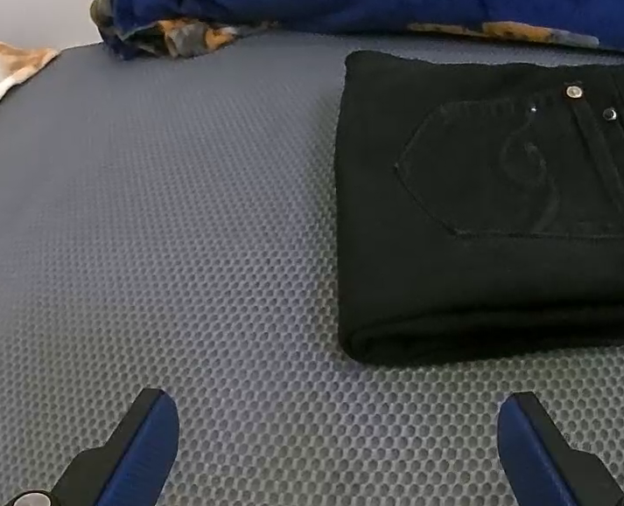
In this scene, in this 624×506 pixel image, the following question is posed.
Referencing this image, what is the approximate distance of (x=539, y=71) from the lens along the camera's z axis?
32.0cm

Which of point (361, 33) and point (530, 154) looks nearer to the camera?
point (530, 154)

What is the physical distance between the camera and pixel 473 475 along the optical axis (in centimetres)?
19.8

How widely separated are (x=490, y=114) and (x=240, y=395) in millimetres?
214

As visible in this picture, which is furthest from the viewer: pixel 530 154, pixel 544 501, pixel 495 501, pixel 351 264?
pixel 530 154

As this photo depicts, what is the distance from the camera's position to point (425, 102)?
1.045ft

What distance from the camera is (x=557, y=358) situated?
0.748 feet

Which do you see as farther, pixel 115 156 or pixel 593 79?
pixel 115 156

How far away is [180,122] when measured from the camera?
0.41 metres

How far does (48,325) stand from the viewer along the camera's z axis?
11.05 inches

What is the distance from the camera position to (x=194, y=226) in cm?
32.0

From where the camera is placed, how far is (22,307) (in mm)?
292

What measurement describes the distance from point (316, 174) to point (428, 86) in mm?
91

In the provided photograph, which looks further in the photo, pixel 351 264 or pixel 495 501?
pixel 351 264

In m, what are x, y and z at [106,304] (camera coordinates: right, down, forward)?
(-0.115, 0.029, 0.286)

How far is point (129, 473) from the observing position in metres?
0.08

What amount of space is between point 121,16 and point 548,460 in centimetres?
52.4

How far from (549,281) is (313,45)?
339 millimetres

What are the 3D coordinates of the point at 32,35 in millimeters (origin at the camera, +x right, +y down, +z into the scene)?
(-380, -293, 620)

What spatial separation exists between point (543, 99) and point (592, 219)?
0.10 m

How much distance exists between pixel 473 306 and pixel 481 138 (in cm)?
12.1

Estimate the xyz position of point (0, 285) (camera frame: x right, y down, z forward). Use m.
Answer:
(-0.201, 0.021, 0.307)

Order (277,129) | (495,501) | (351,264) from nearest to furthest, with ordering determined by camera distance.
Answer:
(495,501)
(351,264)
(277,129)
